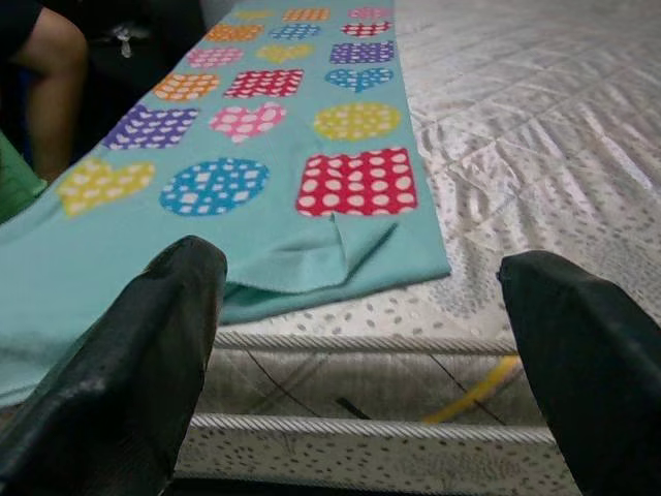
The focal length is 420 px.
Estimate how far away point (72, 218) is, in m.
0.49
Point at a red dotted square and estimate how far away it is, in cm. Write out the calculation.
Position in the image: (368, 183)
Edges: (301, 185), (413, 180)
Apparent size = √((413 − 301)² + (185 − 180)²) = 112 px
Real size ≈ 13.7 cm
Depth = focal length × real size ÷ apparent size = 420 × 13.7 ÷ 112 = 51.4 cm
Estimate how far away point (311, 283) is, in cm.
37.4
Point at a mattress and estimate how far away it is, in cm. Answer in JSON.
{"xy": [390, 390], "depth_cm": 32.8}
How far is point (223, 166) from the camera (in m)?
0.57
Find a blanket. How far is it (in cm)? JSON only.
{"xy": [270, 150], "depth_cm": 59.2}
